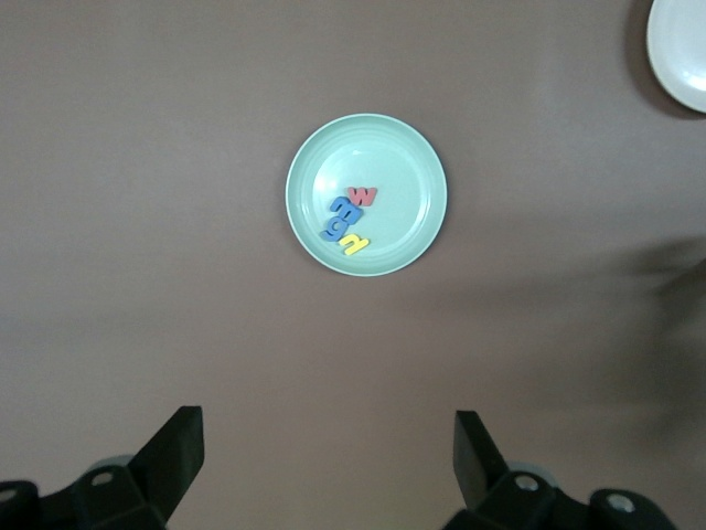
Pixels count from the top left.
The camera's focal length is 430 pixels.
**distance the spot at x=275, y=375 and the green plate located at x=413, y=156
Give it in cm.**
about 35.0 centimetres

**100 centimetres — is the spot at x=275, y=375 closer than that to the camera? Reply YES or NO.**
YES

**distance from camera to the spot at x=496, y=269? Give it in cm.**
about 56.5 centimetres

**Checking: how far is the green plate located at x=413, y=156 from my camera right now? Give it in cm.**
about 53.2 centimetres

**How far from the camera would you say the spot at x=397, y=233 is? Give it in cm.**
about 55.4 centimetres

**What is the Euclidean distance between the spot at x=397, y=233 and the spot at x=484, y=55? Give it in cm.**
about 24.2 centimetres

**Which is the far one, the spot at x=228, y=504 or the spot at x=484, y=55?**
the spot at x=228, y=504

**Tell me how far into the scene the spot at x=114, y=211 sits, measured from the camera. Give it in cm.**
about 56.5 centimetres

